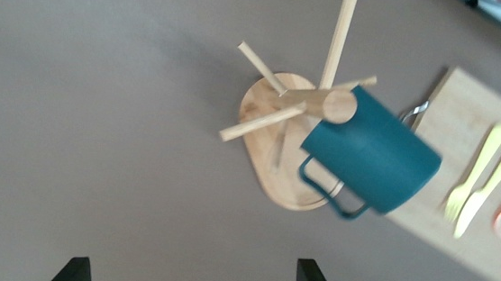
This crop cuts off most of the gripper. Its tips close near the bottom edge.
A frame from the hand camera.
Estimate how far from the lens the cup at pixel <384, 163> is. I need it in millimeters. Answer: The camera depth at the cup at pixel <384, 163> is 289 mm.
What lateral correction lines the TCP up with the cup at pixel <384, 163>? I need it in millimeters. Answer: To line the gripper up with the cup at pixel <384, 163>, it needs to move 151 mm right.
